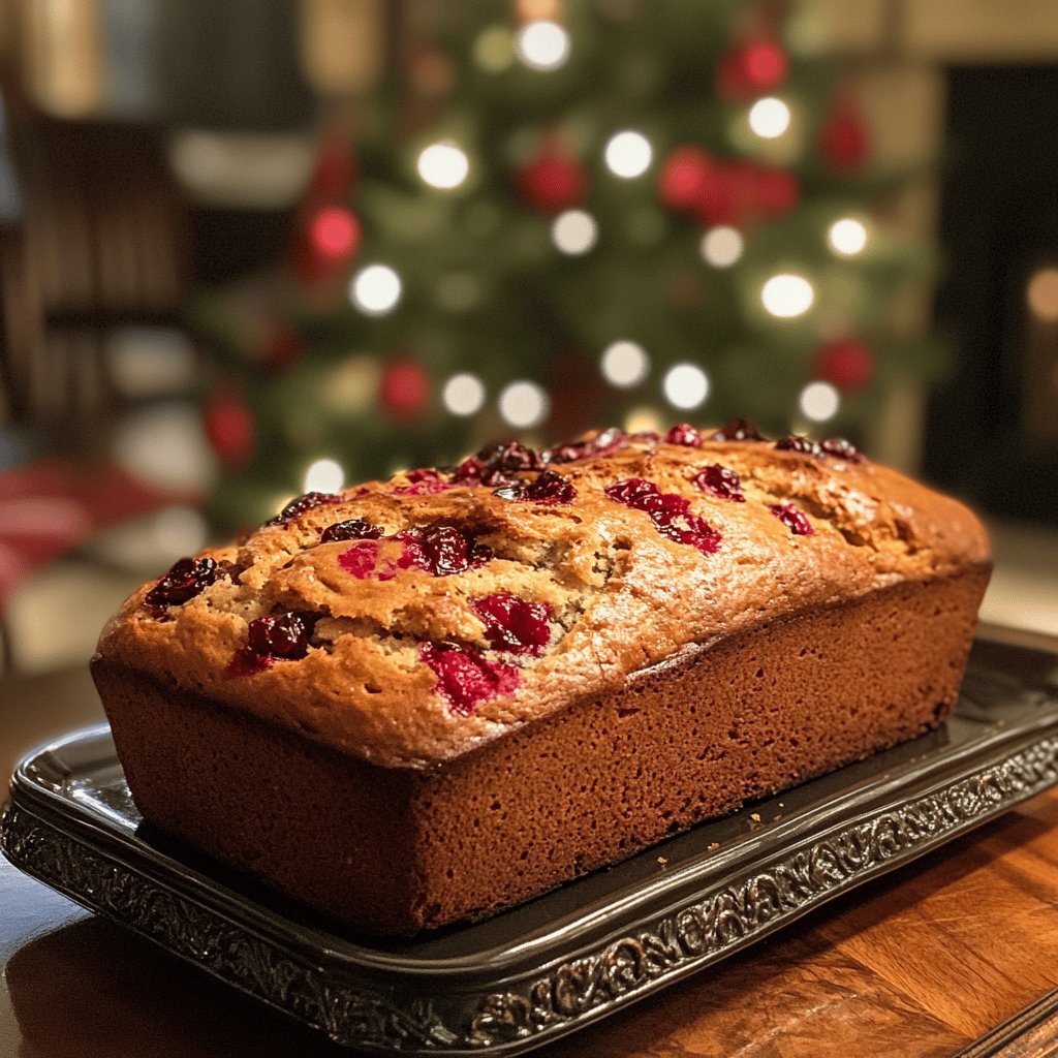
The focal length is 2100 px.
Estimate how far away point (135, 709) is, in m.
0.52
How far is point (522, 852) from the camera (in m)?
0.49
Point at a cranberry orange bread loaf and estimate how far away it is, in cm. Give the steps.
Position in the image: (537, 663)
Edge pixels: (119, 752), (988, 562)
Size in the image = sqrt((988 - 119)**2 + (752 - 562)**2) = 890 px
Actual size ~ 22.0 cm
Depth = focal length * actual size / size in the image = 2100 * 22.0 / 890 = 51.9 cm
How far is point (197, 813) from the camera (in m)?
0.51
